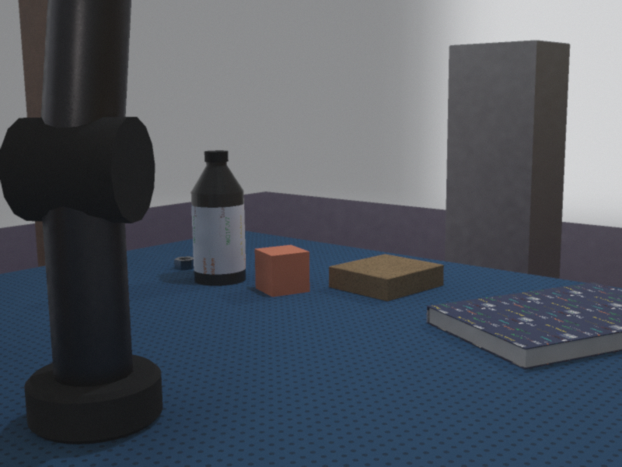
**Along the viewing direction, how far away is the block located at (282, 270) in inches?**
Somewhere near 35.8 in.

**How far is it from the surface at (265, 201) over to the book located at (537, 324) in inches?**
I'd say 233.3 in.

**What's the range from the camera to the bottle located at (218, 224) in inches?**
37.5 in from the camera.

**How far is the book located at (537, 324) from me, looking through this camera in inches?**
Somewhere near 28.6 in.

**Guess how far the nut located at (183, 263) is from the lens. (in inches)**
41.5 in from the camera.

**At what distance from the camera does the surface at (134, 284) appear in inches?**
Depth: 38.5 in.

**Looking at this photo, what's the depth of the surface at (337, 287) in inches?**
I'd say 37.0 in.

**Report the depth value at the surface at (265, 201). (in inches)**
260.2 in, roughly.

